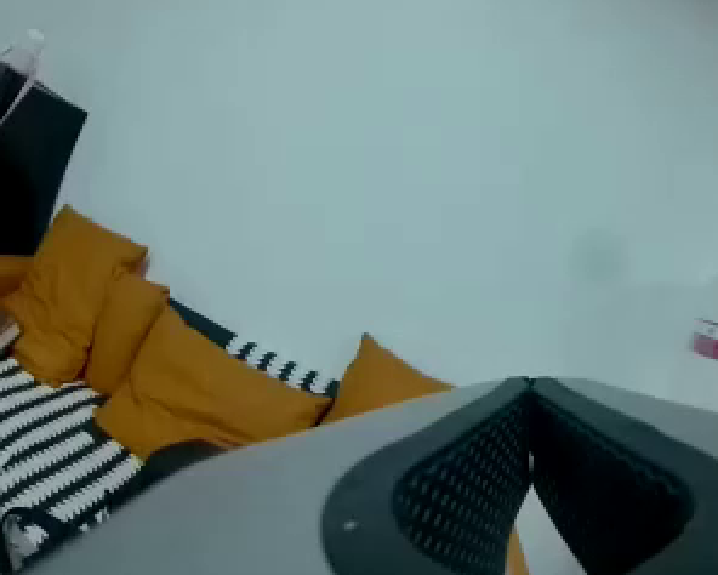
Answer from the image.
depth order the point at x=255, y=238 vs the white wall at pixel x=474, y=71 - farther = the point at x=255, y=238
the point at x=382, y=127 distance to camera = 1.011 m
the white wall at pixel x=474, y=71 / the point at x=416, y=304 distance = 0.711 m
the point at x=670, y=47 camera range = 0.738 m
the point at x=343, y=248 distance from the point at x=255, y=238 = 0.264 m
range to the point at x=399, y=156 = 1.006 m
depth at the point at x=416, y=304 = 1.030 m
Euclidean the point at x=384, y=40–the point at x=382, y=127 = 0.292 m
